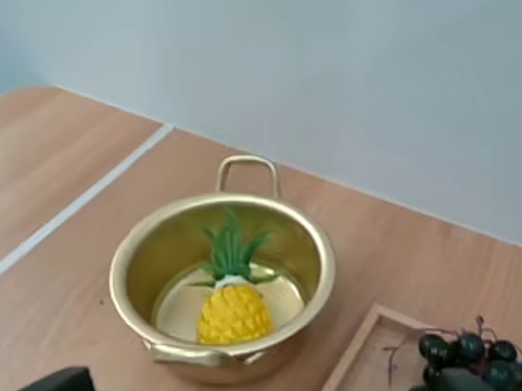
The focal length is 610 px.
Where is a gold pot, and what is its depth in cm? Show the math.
Position in the image: (159, 259)
Opposite edges: (170, 205), (287, 361)
Apparent size = √((287 - 170)² + (361 - 205)²) = 195 px
Real size ≈ 16.0 cm
Distance from the camera = focal length × real size / apparent size = 610 × 16.0 / 195 = 50.1 cm
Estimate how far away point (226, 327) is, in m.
0.44
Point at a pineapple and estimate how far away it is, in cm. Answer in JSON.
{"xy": [234, 314], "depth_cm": 44.2}
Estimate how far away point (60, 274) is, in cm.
53.9
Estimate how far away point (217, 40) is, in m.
0.59
